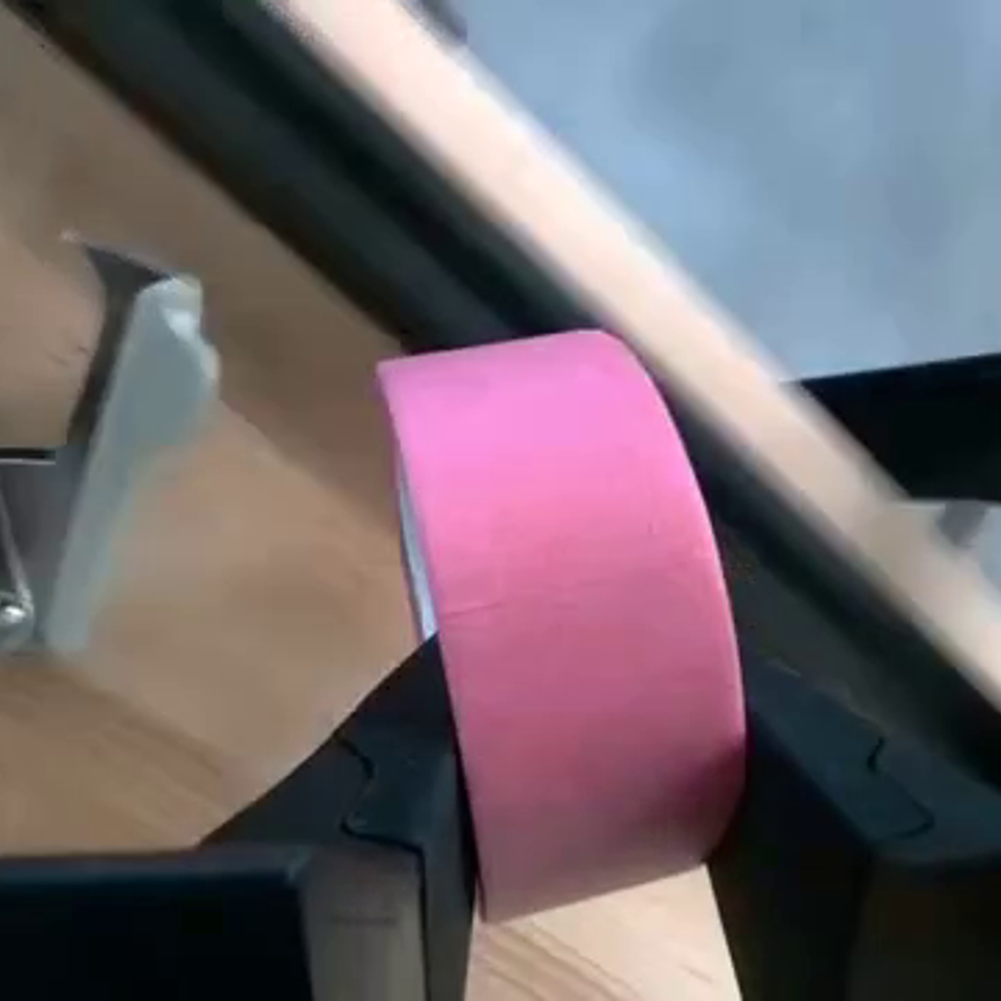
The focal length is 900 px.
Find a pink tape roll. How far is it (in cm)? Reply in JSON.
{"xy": [565, 560], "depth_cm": 7.8}
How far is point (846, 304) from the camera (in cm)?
103.8
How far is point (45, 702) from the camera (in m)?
0.131
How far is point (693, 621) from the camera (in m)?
0.079
